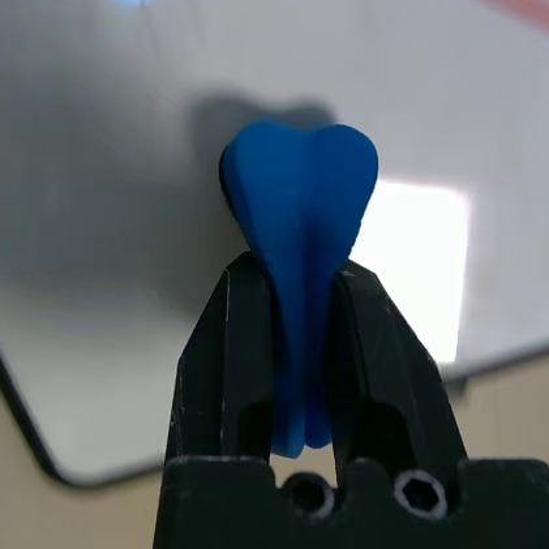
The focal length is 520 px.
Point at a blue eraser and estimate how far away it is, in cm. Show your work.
Position in the image: (300, 187)
Opposite edges: (283, 454), (301, 131)
Size in pixels = √((301 - 283)² + (454 - 131)²) = 324 px
Physical size ≈ 6.7 cm
Distance from the camera = focal length · physical size / size in pixels = 520 · 6.7 / 324 = 10.8 cm
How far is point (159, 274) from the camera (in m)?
0.130
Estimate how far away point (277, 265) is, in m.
0.104
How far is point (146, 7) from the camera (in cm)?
11.0
